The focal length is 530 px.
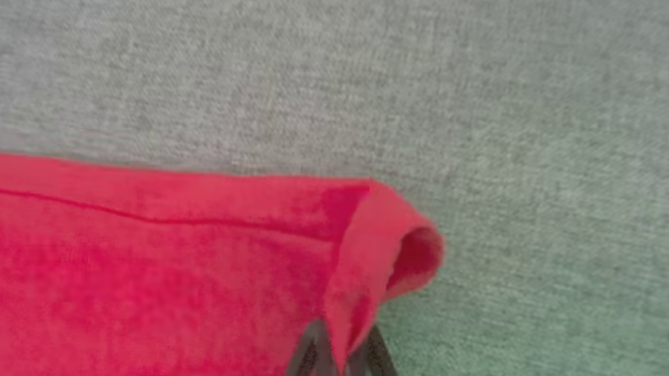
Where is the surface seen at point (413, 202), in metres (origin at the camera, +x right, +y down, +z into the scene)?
(0.016, 0.003, 0.107)

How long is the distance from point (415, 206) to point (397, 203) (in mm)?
11

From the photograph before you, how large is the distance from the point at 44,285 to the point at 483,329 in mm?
87

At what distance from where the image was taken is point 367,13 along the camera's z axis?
11.9cm

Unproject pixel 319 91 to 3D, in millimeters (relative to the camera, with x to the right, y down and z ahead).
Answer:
(-3, -20, 115)

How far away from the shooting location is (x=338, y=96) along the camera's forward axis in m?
0.115

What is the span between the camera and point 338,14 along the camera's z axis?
120 mm

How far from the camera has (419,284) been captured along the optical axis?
101mm

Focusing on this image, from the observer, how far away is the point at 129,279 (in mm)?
102

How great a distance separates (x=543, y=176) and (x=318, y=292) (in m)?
0.050

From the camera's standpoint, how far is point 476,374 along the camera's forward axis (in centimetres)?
9.8

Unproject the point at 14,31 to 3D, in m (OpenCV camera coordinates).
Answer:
(-0.074, -0.036, 0.126)

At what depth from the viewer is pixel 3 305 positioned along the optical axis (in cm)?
10.4

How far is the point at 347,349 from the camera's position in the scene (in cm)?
8.2

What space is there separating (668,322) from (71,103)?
0.430 feet

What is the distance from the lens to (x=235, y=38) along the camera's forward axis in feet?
0.395

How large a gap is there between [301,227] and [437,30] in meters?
0.052
